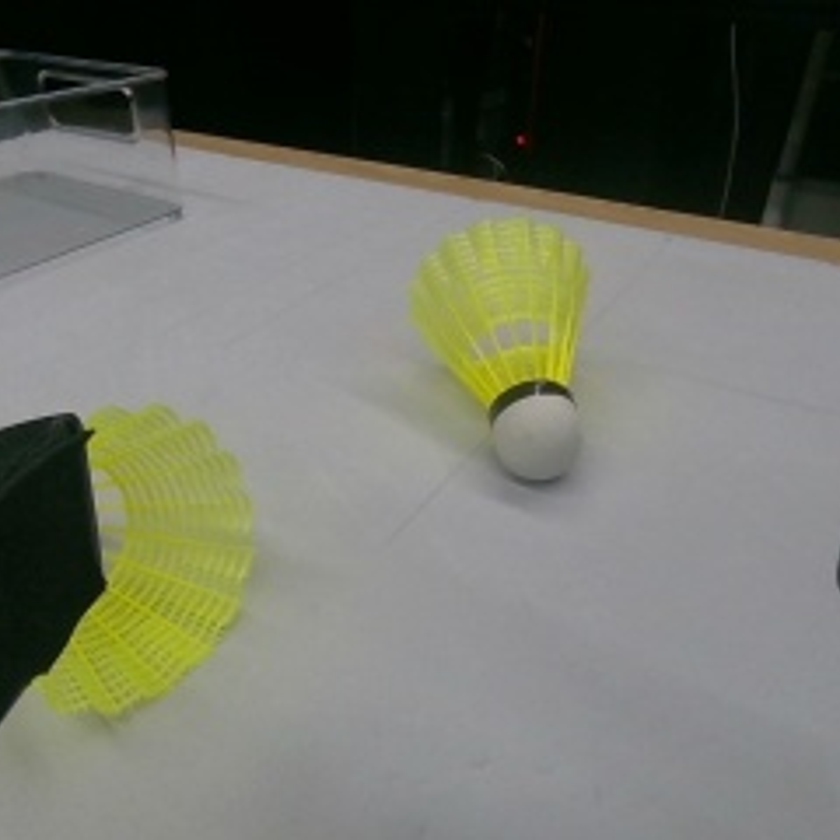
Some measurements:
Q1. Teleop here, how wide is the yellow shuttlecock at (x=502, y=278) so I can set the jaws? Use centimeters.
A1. Best guess: 4.8 centimeters.

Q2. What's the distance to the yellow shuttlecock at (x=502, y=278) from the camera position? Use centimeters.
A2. About 24.6 centimeters.

